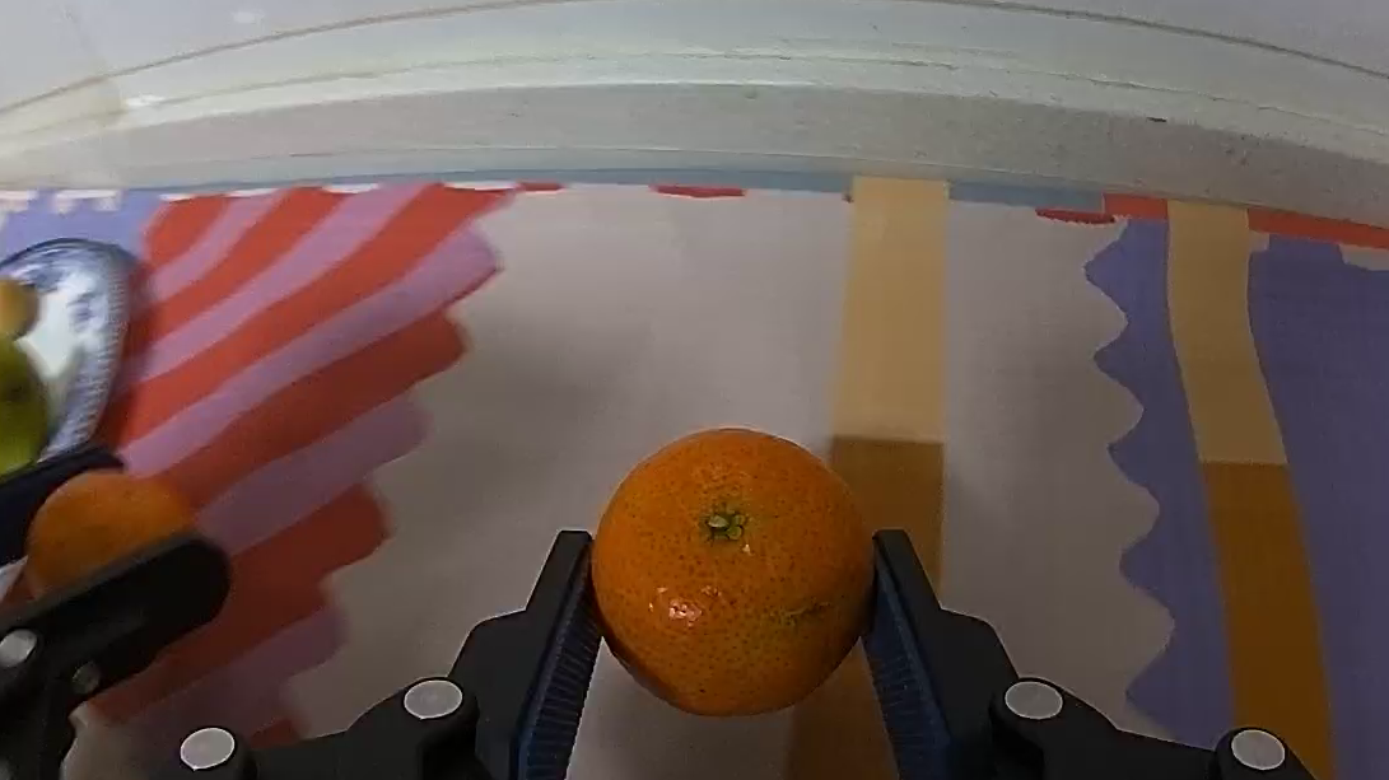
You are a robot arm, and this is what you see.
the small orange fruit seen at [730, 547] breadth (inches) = 1.5
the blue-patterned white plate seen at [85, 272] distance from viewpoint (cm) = 23.0
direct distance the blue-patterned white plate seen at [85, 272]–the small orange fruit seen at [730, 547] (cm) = 29.2
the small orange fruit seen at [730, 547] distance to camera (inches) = 3.8
